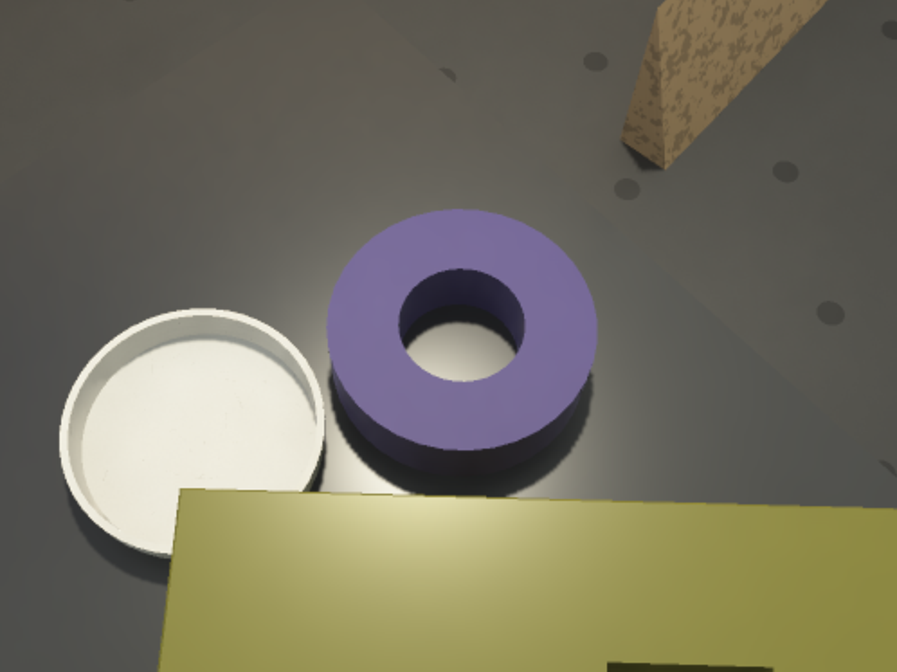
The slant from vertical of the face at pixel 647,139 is 0 deg.
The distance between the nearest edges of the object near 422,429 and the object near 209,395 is 0.005 meters.
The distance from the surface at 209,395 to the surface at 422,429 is 0.060 meters.
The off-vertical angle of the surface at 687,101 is 18 deg.
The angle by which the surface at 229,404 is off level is 0 deg.
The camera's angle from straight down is 27 deg.
